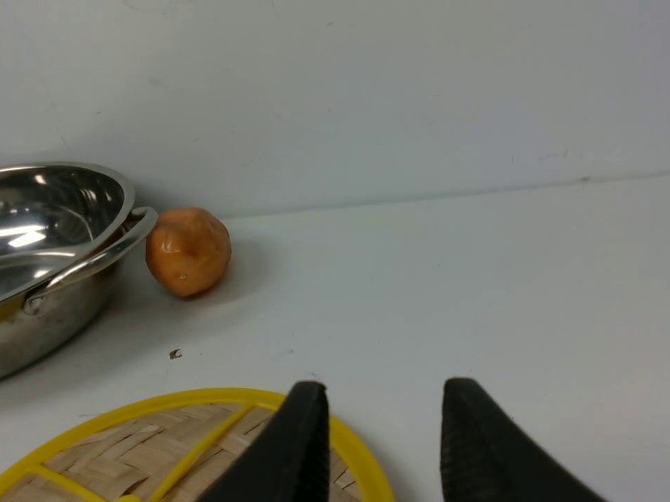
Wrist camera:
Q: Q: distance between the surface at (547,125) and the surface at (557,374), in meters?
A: 0.242 m.
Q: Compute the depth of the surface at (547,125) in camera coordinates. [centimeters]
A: 50.3 cm.
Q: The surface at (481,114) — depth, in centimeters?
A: 50.2 cm.
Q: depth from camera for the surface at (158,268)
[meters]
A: 0.429 m.
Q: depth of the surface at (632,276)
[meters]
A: 0.402 m.
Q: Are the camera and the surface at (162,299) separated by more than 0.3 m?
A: Yep.
